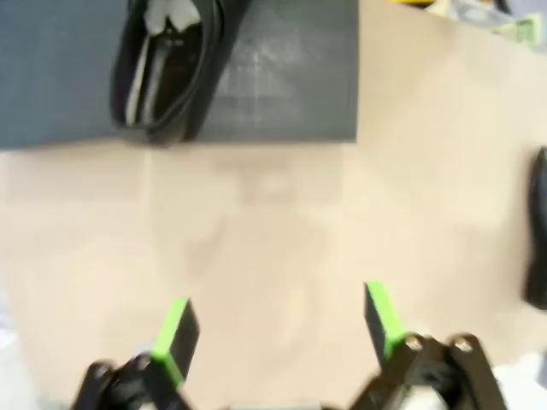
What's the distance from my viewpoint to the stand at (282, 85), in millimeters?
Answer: Around 273 millimeters
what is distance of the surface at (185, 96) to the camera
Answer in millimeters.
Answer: Around 199 millimeters
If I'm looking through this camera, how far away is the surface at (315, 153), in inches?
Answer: Around 13.8 inches
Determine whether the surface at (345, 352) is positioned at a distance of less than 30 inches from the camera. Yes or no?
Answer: Yes
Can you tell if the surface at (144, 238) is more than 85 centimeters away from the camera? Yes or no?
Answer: No
